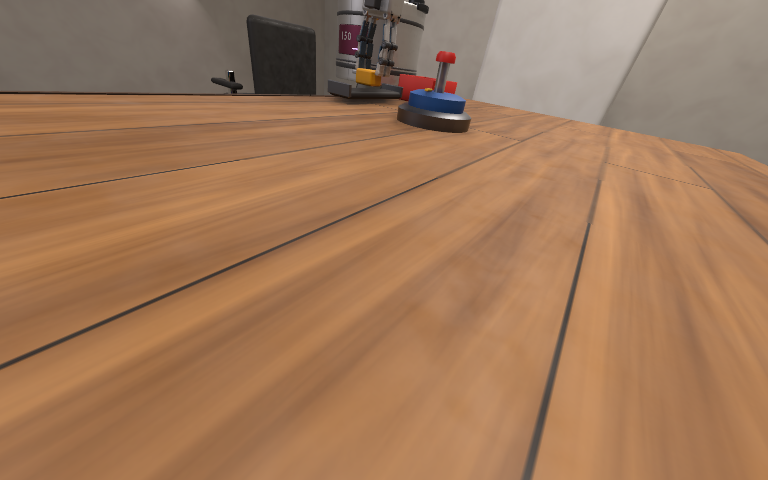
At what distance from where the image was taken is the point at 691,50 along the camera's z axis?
308.8 cm

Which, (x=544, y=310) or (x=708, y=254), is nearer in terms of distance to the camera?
(x=544, y=310)

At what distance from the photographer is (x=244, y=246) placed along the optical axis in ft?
0.487

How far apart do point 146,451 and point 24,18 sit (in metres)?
5.737

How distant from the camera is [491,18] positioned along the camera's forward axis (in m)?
4.104

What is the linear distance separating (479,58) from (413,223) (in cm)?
534.5

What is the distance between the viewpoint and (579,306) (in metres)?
0.143

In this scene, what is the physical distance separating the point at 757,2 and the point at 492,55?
9.385 feet

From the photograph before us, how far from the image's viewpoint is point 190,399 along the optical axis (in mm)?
83

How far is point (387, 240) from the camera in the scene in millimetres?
172

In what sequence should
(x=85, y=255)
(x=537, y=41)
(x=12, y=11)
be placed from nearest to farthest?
(x=85, y=255) < (x=537, y=41) < (x=12, y=11)

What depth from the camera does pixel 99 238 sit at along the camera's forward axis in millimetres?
139

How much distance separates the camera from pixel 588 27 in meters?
2.071

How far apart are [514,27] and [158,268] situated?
314.1 centimetres

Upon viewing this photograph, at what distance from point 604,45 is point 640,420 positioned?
295.4 centimetres

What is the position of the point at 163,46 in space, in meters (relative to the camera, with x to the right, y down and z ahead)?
(-3.359, -2.948, 4.119)

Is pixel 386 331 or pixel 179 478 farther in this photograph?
pixel 386 331

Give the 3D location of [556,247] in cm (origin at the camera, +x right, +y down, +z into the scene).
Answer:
(12.3, 0.5, 19.3)

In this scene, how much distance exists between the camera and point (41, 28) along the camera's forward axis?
3.239 meters

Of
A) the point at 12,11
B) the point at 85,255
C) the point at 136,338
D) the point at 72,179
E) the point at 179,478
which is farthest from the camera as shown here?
the point at 12,11

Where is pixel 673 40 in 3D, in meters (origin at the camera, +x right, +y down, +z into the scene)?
(3.362, -2.317, 3.140)

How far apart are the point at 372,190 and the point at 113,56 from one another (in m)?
5.746

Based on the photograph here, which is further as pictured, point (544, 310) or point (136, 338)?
point (544, 310)
